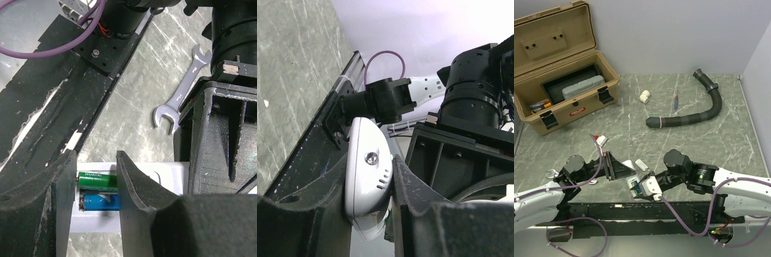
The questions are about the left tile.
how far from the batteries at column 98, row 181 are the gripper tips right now 16 mm
